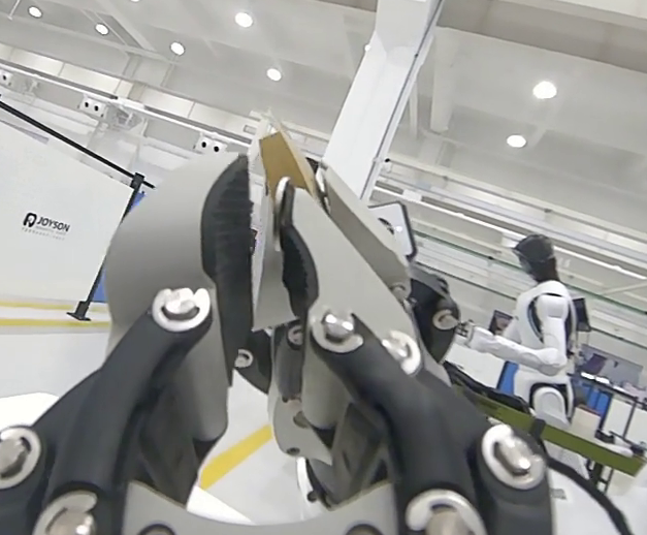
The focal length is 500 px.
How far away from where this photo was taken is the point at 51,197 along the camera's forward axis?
2.783m

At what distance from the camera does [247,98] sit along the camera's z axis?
27.477ft

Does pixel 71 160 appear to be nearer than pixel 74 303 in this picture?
Yes

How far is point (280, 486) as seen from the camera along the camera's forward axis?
92.73 inches

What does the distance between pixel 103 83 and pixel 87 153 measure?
5.752 metres

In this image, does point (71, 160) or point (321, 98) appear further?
point (321, 98)

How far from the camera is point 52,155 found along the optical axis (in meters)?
2.659

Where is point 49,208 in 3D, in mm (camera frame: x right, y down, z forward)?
(-1646, -344, 2802)

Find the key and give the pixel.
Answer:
[269,281]

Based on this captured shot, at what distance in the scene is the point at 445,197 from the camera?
8072 millimetres

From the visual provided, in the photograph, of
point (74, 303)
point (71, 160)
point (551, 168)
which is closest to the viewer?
point (71, 160)

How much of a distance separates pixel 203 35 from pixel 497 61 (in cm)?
514.3

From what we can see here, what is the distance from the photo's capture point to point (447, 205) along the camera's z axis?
8221 millimetres

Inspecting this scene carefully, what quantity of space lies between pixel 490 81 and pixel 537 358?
677.5 cm

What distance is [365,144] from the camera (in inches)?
256.32

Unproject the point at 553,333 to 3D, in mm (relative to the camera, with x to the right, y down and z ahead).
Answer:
(999, 281, 2275)

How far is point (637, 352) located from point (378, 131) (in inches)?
196.19

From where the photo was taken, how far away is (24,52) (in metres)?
7.742
